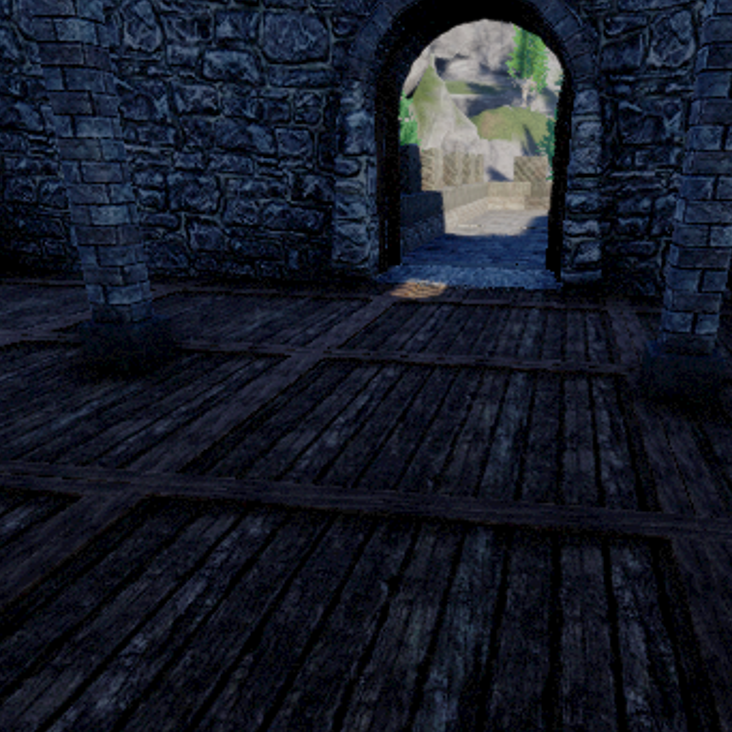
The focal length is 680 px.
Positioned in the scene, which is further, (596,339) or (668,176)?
(668,176)

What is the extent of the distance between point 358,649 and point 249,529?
44.0 inches

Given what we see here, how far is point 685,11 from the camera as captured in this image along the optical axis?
878 centimetres

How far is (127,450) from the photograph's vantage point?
4.46m

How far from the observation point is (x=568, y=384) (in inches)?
221

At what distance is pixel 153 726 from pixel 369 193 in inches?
356

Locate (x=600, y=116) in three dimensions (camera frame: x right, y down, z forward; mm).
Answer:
(3081, -3158, 9206)

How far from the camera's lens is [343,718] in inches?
82.9

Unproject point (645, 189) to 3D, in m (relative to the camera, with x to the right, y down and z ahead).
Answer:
(3.80, -2.34, 9.35)

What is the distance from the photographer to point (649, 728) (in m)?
1.94

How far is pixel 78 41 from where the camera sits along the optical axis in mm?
5671

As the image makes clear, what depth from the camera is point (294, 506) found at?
11.7ft

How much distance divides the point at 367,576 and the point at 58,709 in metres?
1.23

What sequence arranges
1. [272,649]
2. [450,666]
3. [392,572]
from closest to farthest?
[450,666]
[272,649]
[392,572]

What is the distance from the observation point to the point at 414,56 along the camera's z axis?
37.8 feet

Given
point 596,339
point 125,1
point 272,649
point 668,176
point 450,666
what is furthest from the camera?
point 125,1

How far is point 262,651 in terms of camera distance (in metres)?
2.46

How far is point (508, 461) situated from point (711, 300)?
6.82 feet

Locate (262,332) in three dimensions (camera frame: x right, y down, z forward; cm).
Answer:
(-105, -29, 761)

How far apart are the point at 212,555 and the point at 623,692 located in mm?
1907

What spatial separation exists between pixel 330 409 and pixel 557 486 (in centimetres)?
195

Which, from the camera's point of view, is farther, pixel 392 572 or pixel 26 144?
pixel 26 144

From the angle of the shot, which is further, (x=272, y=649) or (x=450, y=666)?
(x=272, y=649)
